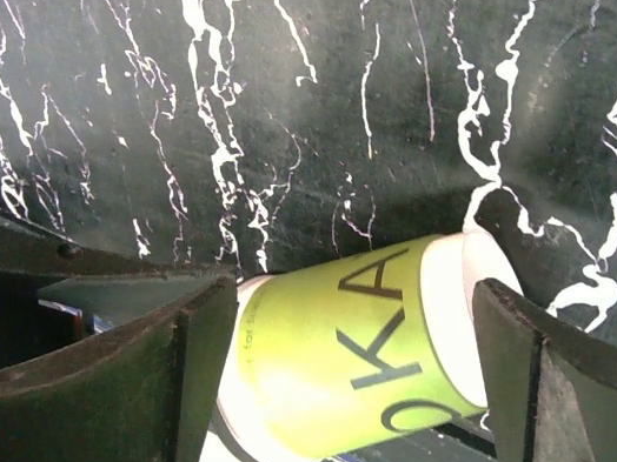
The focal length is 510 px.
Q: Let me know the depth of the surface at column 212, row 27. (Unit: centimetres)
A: 23.1
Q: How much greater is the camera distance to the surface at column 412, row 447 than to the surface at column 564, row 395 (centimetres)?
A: 21.7
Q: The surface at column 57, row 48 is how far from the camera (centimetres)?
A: 29.8
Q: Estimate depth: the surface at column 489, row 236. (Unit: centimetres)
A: 19.6
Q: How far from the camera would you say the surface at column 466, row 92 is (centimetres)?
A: 17.9
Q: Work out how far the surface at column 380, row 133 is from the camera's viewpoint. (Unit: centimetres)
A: 20.7
